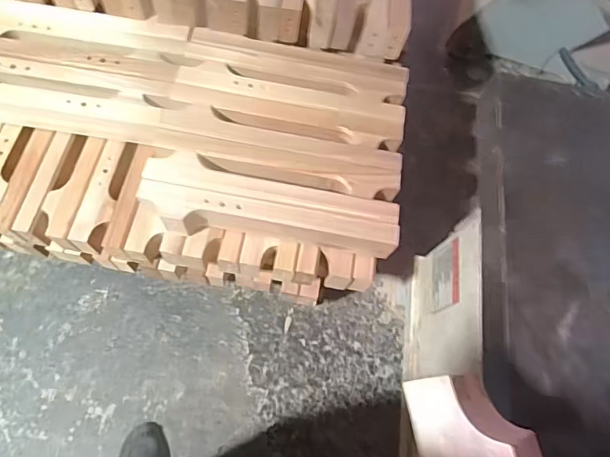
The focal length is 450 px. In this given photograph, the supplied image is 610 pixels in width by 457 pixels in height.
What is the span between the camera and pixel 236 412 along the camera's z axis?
1.23 m

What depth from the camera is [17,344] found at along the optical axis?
1242 mm

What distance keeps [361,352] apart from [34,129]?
1.03m

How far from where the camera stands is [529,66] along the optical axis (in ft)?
5.90

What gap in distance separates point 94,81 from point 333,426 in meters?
1.05

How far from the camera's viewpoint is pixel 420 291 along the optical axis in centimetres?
113.8

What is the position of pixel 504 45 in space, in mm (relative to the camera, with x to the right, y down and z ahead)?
(790, -730, 1784)

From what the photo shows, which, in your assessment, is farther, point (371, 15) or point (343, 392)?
point (343, 392)

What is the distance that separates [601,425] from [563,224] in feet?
0.73

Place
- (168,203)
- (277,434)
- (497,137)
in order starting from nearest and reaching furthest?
(497,137) < (168,203) < (277,434)

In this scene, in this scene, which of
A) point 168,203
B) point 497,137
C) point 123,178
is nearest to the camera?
point 497,137

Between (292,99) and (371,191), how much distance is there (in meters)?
0.28

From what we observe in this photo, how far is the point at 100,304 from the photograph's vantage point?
1.29m

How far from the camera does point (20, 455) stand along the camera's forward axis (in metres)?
1.16

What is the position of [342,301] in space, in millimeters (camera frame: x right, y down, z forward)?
(107, 212, 1367)

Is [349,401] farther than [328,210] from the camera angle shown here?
Yes

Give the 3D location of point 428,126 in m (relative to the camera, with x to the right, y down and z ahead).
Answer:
(0.483, -0.409, 1.782)

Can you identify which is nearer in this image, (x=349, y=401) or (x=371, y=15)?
(x=371, y=15)

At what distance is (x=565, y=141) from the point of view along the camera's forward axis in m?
0.62

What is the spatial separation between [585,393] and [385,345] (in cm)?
84.8

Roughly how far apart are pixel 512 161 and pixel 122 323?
1.10 metres

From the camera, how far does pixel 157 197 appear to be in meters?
0.86

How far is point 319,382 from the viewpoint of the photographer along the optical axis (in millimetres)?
1279
